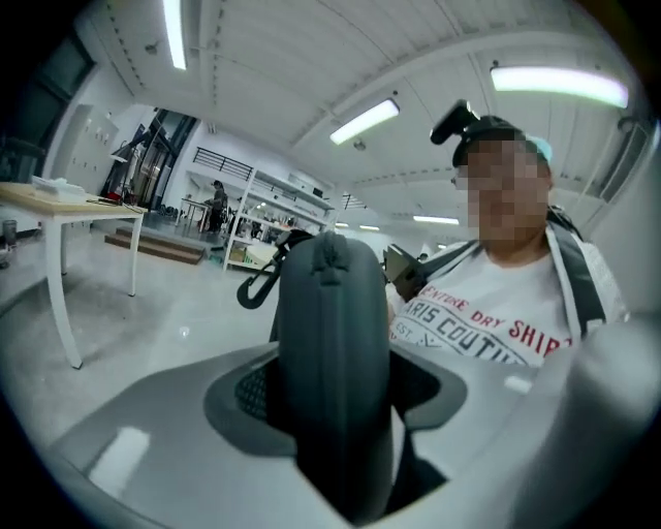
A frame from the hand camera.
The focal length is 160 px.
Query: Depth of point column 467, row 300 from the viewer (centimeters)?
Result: Roughly 19.2 centimeters.
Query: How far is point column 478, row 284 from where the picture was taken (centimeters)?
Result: It's 19.6 centimeters away.
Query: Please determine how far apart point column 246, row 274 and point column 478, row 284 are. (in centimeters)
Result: Looks like 282.9 centimeters.
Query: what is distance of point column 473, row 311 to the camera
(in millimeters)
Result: 173 millimeters, roughly.
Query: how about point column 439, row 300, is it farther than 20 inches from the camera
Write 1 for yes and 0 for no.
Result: 0
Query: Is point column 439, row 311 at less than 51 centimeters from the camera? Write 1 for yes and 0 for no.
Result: 1
